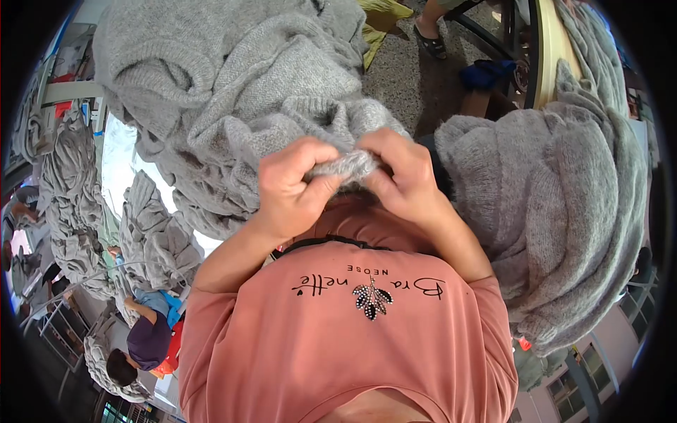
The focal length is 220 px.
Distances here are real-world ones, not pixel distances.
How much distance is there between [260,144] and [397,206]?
0.164 m

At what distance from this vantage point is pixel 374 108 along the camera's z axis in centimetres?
28.5

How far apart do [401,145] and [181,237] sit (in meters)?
1.323

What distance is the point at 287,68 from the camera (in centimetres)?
27.6

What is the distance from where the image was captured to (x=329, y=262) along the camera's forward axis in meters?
0.217

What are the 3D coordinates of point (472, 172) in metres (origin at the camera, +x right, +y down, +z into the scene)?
(0.230, -0.073, 0.302)

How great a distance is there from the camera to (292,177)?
16.5cm

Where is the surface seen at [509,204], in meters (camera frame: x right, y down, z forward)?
(0.265, -0.019, 0.248)

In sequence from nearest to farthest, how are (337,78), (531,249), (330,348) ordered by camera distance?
(330,348) → (531,249) → (337,78)

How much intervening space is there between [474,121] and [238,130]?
1.454 feet

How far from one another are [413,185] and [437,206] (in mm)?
49

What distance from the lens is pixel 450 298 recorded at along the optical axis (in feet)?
0.629

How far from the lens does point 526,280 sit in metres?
0.243

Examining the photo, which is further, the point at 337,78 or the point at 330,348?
the point at 337,78

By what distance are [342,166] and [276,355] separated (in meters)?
0.169

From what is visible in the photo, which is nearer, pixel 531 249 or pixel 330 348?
pixel 330 348

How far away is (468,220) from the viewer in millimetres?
334

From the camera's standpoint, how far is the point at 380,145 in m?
0.168

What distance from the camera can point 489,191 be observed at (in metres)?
0.278

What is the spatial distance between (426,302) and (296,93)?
1.084 ft

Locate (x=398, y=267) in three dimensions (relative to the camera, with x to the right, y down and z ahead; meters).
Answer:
(0.068, 0.054, 0.217)

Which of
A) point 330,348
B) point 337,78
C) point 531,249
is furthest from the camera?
point 337,78
